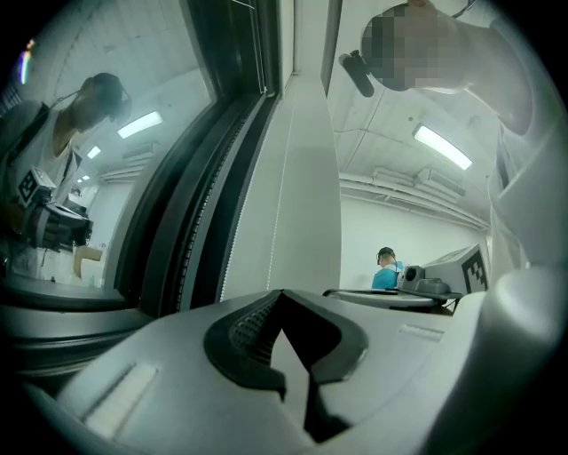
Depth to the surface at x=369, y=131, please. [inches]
~51.6 in
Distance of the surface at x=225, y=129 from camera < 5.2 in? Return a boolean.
false
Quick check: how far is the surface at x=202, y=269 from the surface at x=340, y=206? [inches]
~12.6 in
